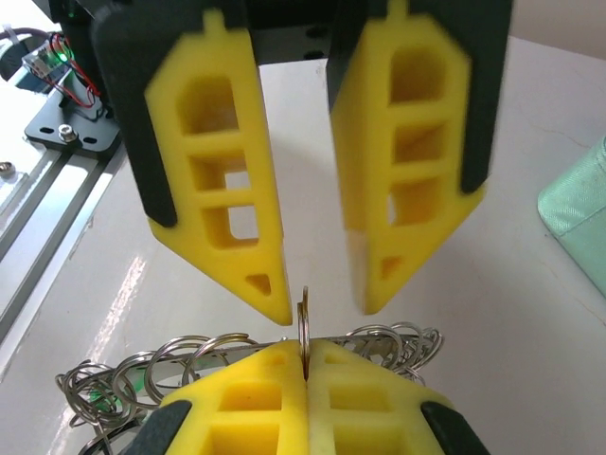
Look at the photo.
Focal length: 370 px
Quick check: how far is the mint green case at (579, 205) from the spot at (455, 313), in mm?
Just about 142 millimetres.
is the camera less than 400 millimetres away from the spot at (447, 295)
yes
Distance from camera to the spot at (447, 52): does it exceed 100 millimetres?
no
Find the distance between the spot at (455, 313) and the camera. (Unit: mm)
Estimated at 278 millimetres.
What's the camera depth reading for the spot at (33, 62), in mm?
299 millimetres or so.
Find the depth of the mint green case at (579, 205). (Unit: mm)
I'd estimate 302 millimetres.
